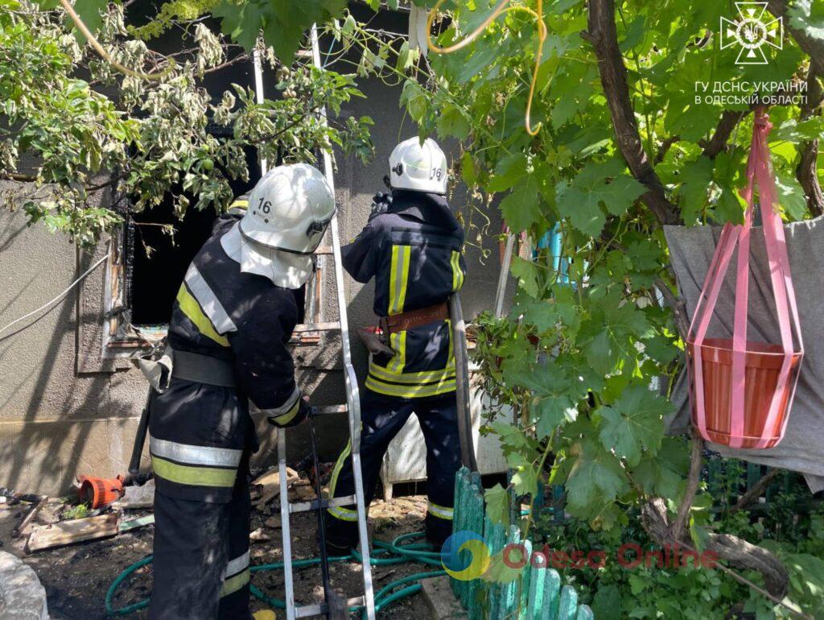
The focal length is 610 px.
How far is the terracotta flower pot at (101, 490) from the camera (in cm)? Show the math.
Edges: (78, 492), (124, 492)
Real span ≈ 32.0 cm
Span in the image = 124 - 78 = 46 px
Depth = focal length · real span / span in the image = 610 · 32.0 / 46 = 424.3 cm
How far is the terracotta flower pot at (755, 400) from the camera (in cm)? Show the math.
Edges: (689, 370), (799, 370)
Real span ≈ 27.8 cm
Span in the image = 799 - 689 = 110 px
Depth = focal length · real span / span in the image = 610 · 27.8 / 110 = 154.2 cm
